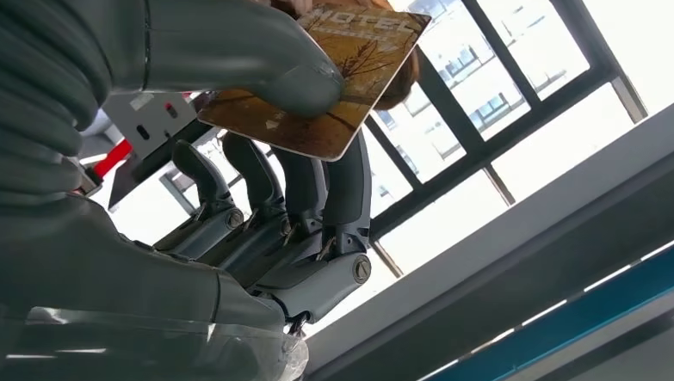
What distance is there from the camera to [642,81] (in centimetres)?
288.9

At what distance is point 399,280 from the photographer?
10.650 feet

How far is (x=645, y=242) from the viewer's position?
279.0cm

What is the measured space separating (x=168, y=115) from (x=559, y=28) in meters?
3.264

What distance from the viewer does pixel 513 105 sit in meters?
3.212

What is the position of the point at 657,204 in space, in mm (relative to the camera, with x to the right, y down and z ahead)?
(2370, 103, 2750)

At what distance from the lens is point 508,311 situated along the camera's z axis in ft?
9.915

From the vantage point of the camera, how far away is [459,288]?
3.146 m

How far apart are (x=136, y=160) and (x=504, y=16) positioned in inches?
125.19

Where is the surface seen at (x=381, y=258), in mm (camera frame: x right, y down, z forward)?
(431, 659, 3599)

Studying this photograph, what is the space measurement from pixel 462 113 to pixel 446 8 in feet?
3.036

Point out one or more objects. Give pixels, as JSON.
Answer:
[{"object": "brown room key", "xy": [366, 70]}]

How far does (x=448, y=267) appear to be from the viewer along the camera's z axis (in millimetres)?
3170

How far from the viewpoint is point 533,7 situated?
3068 mm

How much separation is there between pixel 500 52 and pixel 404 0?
95.3 centimetres
